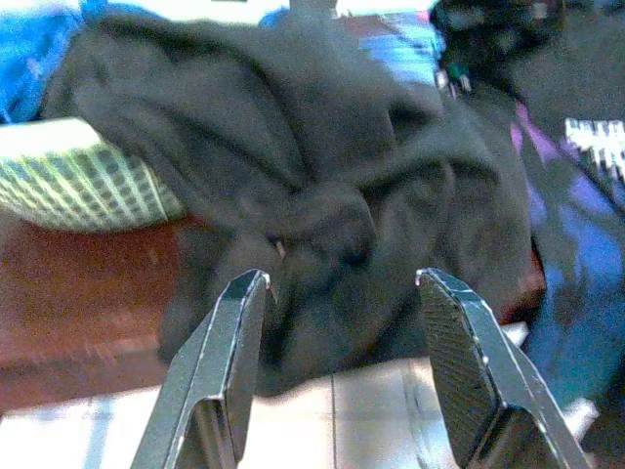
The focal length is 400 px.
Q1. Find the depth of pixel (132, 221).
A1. 9.5 inches

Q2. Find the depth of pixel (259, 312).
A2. 3.8 inches

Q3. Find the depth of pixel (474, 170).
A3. 7.0 inches

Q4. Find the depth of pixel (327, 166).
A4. 7.2 inches

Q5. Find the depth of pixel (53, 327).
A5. 8.3 inches

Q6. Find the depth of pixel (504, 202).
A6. 7.2 inches

